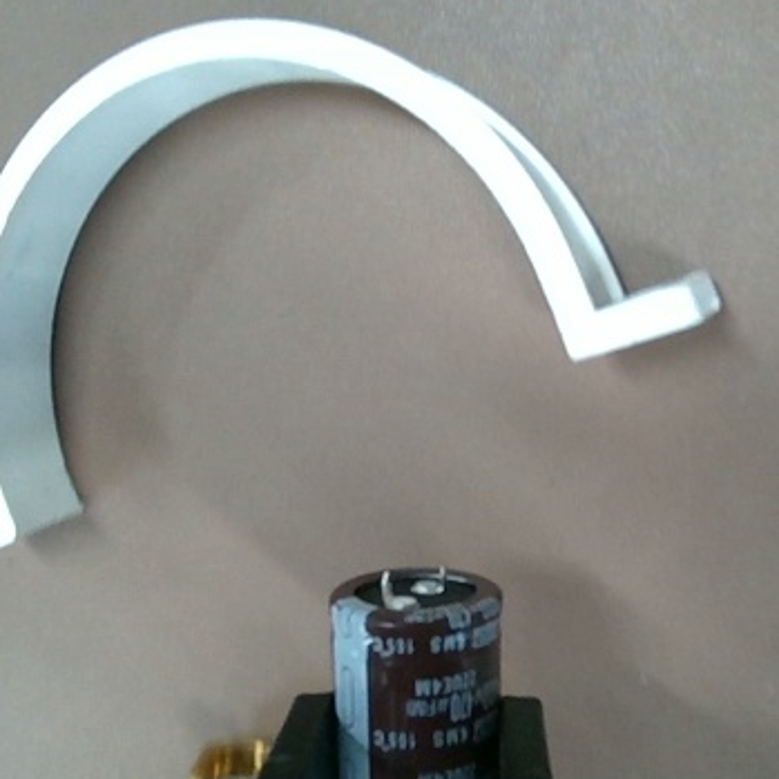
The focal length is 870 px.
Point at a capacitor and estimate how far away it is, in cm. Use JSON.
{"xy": [414, 630], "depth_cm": 13.7}
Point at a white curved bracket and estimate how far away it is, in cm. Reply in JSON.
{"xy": [152, 83], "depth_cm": 18.4}
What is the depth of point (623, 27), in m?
0.171
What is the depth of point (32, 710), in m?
0.261
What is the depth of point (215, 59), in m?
0.176
